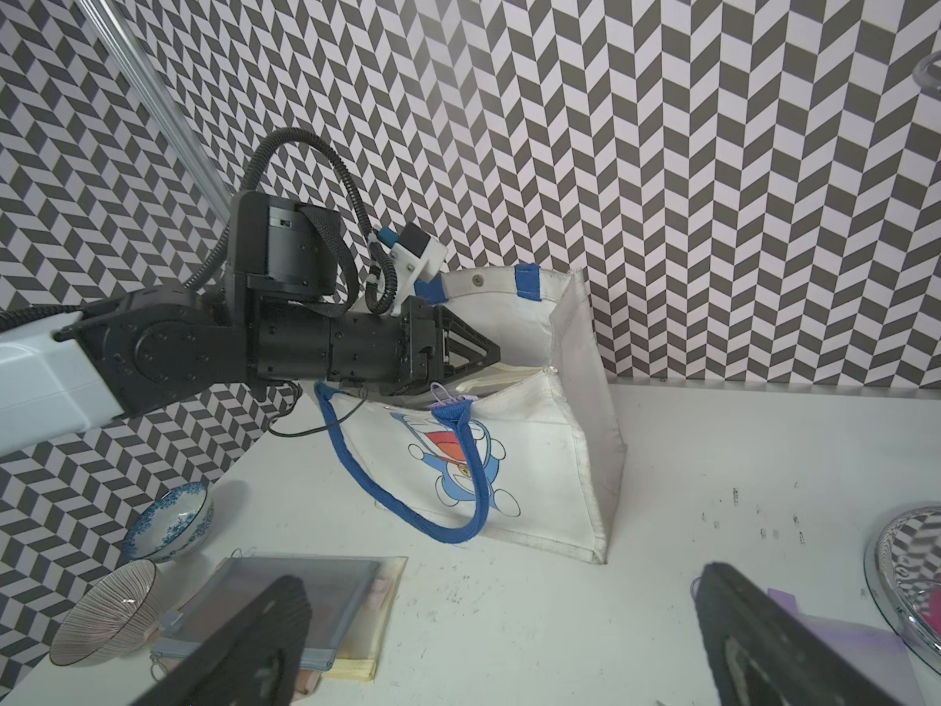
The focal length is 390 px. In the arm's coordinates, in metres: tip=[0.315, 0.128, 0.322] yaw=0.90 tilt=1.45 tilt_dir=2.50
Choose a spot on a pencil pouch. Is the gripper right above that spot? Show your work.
Pencil pouch: at (497, 378)
Spot straight below the gripper: below the picture
Offset right in the picture ≈ -0.012 m
Offset up in the picture ≈ 0.211 m
Picture right, in the arm's axes = (cos(yaw), sin(yaw)) = (cos(0.90), sin(0.90)) = (0.622, 0.783)
Picture up, in the arm's axes = (-sin(yaw), cos(yaw)) = (-0.783, 0.622)
Move = offset right × picture right + offset up × picture up = -0.012 × (0.622, 0.783) + 0.211 × (-0.783, 0.622) = (-0.173, 0.122) m
Goal = tip + move = (0.315, 0.128) + (-0.173, 0.122) = (0.142, 0.250) m
Distance to move = √((-0.173)² + 0.122²) = 0.212 m
Lined up (within 0.02 m)? 0.212 ≥ 0.02, so no
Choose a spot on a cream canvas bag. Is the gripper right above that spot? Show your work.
Cream canvas bag: at (556, 466)
Spot straight below the gripper: below the picture
Offset right in the picture ≈ 0.020 m
Offset up in the picture ≈ 0.194 m
Picture right, in the arm's axes = (cos(yaw), sin(yaw)) = (cos(0.90), sin(0.90)) = (0.622, 0.783)
Picture up, in the arm's axes = (-sin(yaw), cos(yaw)) = (-0.783, 0.622)
Move = offset right × picture right + offset up × picture up = 0.020 × (0.622, 0.783) + 0.194 × (-0.783, 0.622) = (-0.139, 0.136) m
Goal = tip + move = (0.315, 0.128) + (-0.139, 0.136) = (0.176, 0.264) m
Distance to move = √((-0.139)² + 0.136²) = 0.194 m
Lined up (within 0.02 m)? 0.194 ≥ 0.02, so no
